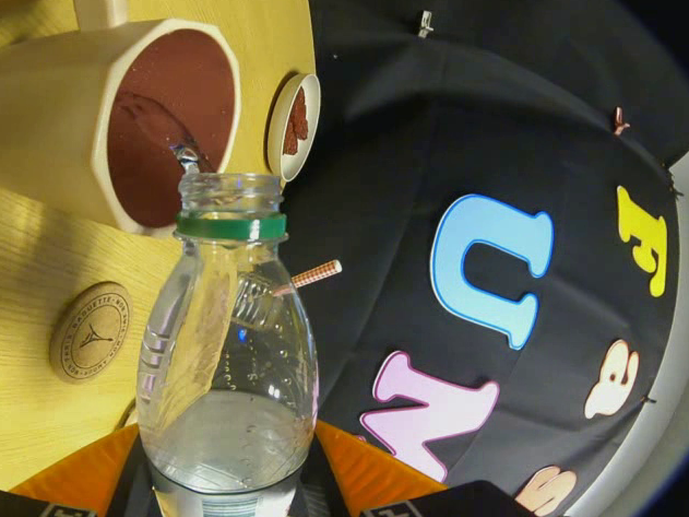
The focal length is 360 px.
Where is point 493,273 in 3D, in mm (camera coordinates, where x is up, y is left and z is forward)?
(-31, -323, 720)

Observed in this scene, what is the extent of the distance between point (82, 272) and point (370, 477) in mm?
214

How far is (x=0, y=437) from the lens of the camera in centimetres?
11.8

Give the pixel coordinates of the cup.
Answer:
(101, 120)

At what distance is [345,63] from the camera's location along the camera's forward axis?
80.8 centimetres

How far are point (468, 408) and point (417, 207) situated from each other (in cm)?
48.4

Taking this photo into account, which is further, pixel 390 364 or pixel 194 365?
pixel 390 364

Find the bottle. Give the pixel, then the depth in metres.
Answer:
(230, 384), 0.090 metres

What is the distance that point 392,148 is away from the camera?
77.0cm

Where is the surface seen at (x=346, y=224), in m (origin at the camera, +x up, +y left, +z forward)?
(0.077, -0.006, 0.718)

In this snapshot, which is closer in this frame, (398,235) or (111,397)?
(111,397)

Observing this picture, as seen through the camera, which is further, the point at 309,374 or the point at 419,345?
the point at 419,345

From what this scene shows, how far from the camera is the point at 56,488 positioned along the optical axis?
5.6cm

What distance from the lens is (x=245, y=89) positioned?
0.374 meters

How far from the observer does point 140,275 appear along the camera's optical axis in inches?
10.07

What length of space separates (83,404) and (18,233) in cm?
18.0

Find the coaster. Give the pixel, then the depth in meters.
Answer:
(88, 331), 0.196 meters

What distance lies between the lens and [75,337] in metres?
0.182

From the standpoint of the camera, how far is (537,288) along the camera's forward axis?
2.384 ft

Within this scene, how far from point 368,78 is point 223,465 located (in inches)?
36.72
